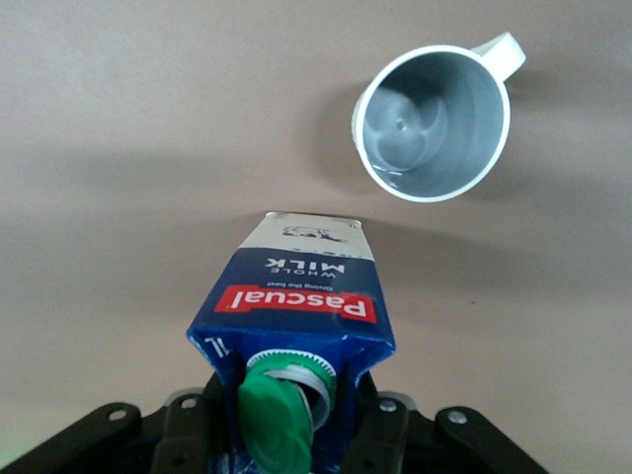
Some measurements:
Locate the milk and estimate the distance from the camera (millimetres). (Use 'none' if it's out of view.)
(295, 297), 141 millimetres
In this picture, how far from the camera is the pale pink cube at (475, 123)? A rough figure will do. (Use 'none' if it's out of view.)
none
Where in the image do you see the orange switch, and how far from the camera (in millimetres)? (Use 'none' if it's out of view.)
none
